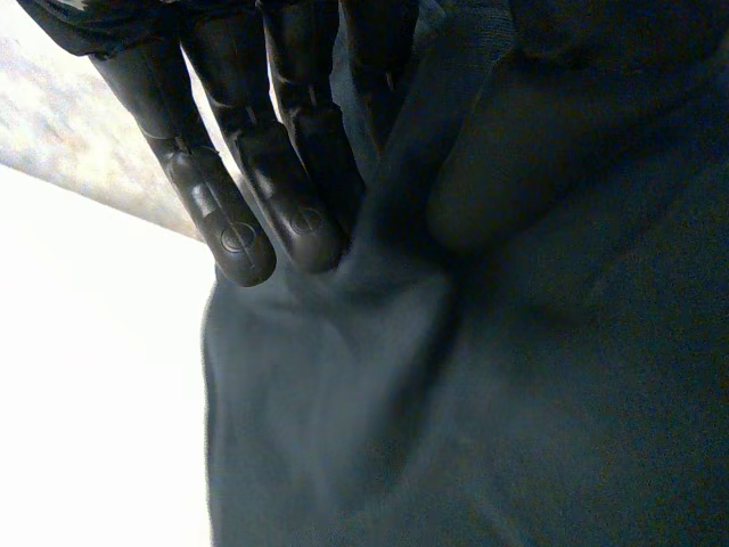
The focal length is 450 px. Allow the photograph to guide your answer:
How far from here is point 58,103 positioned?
444 mm

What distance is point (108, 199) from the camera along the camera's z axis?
1.601 feet

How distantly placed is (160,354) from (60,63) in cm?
30.1

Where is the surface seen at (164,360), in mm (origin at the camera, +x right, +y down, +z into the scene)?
(-198, 82, 439)

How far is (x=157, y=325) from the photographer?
1.448 feet

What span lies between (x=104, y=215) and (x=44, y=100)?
123 millimetres

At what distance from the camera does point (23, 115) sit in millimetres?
440

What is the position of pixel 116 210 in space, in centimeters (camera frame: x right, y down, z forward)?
(-27.7, -7.5, 49.4)

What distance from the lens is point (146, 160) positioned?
1.584 ft

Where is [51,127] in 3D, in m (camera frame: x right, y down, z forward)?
(-0.319, -0.153, 0.450)

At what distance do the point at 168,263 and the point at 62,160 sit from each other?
0.156 m

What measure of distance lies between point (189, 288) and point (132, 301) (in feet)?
0.179

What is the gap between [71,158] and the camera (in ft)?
1.526

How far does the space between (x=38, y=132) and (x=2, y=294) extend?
0.172 m

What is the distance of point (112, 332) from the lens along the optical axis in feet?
1.381

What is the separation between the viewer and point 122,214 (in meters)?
0.475

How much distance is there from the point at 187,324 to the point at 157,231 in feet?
0.369

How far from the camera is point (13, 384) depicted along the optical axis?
1.244 feet
